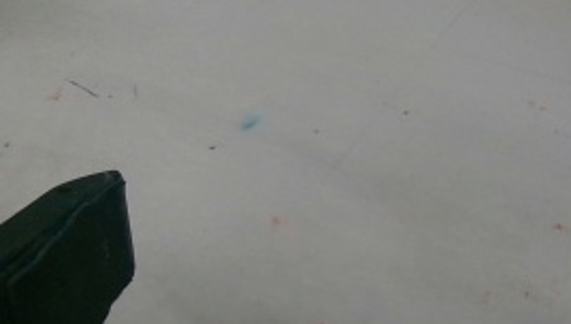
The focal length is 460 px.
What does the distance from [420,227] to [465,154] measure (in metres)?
0.050

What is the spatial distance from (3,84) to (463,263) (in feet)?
0.739

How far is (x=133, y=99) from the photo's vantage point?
22.6 centimetres

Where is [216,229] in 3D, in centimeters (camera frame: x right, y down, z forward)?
(-2.4, 2.4, 16.4)

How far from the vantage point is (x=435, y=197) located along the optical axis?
0.579 feet

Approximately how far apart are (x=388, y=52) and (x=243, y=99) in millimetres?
93

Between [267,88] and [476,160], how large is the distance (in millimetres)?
105

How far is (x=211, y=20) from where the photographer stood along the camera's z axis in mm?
291

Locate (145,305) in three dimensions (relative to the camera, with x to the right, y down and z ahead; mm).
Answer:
(-42, 43, 142)

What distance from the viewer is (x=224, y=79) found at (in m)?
0.238

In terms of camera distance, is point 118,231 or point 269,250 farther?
point 269,250

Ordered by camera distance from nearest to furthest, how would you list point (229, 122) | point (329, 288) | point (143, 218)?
point (329, 288)
point (143, 218)
point (229, 122)

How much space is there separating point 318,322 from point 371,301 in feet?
0.061

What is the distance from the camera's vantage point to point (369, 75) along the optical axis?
24.4 cm

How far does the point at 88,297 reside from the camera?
0.072 m

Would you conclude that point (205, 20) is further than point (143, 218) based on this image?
Yes

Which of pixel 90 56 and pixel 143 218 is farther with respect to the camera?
pixel 90 56

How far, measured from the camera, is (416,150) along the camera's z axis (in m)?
0.198

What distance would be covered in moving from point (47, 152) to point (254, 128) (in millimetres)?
85

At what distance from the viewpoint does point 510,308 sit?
140 millimetres

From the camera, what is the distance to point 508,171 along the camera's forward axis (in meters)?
0.188

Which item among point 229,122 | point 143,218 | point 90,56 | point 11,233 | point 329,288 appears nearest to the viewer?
point 11,233

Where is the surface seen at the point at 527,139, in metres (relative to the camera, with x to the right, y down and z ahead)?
(0.111, -0.010, 0.205)
